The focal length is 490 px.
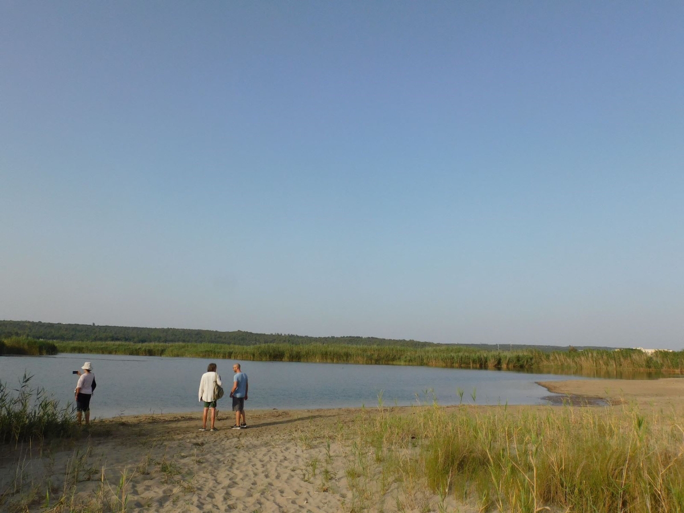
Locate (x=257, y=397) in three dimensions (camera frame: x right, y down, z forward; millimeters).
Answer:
(-3381, 5634, 19531)

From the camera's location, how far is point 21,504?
5520 millimetres

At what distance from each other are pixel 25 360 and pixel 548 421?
126 feet

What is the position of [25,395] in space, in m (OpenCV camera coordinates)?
(-5.99, 2.63, 9.26)

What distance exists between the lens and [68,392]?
58.7 ft

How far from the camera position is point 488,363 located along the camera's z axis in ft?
143

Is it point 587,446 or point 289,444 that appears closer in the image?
point 587,446

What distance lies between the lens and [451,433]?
24.2ft

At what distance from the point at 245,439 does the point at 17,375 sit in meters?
19.9

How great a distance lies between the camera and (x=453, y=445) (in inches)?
272

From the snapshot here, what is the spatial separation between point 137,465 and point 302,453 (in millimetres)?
2758

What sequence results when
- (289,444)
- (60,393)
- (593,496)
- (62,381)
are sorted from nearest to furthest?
(593,496) < (289,444) < (60,393) < (62,381)

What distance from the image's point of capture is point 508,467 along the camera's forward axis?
17.0 ft

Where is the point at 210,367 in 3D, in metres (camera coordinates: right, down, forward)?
(-2.98, 2.51, 11.03)

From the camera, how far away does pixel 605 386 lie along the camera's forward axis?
23.8 m

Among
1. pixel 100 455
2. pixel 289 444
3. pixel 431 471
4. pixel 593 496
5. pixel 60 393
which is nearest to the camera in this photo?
pixel 593 496

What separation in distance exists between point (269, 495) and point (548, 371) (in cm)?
3716

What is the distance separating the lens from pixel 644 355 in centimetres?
3878

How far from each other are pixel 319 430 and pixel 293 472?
11.3 ft

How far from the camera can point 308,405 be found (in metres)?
17.7

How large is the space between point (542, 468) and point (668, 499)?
124cm

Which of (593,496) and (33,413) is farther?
(33,413)

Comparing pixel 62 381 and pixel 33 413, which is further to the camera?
pixel 62 381
